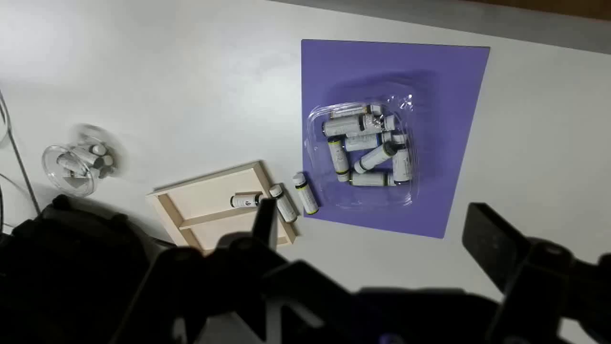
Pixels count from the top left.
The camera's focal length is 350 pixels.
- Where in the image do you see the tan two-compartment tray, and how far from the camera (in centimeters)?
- column 205, row 191, 72.5 centimetres
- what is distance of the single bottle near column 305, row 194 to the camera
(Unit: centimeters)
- 63.6 centimetres
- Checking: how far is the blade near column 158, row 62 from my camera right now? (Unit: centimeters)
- no blade in view
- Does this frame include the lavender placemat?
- yep
